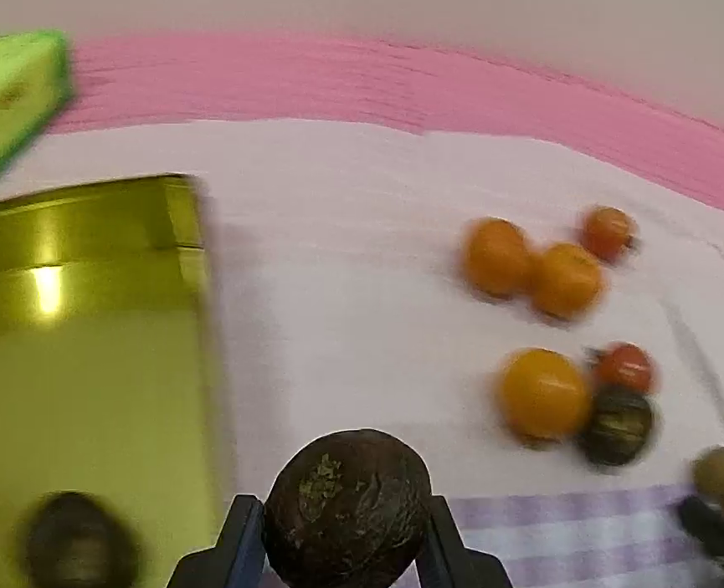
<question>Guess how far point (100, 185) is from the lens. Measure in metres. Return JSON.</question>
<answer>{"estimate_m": 0.206}</answer>
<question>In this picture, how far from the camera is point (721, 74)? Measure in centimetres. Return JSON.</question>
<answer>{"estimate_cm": 42.7}</answer>
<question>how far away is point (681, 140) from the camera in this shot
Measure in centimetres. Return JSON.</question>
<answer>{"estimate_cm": 42.8}</answer>
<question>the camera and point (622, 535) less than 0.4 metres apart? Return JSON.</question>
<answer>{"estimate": true}</answer>
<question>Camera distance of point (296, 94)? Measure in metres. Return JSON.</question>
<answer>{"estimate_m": 0.353}</answer>
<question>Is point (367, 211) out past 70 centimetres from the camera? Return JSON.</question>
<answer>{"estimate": false}</answer>
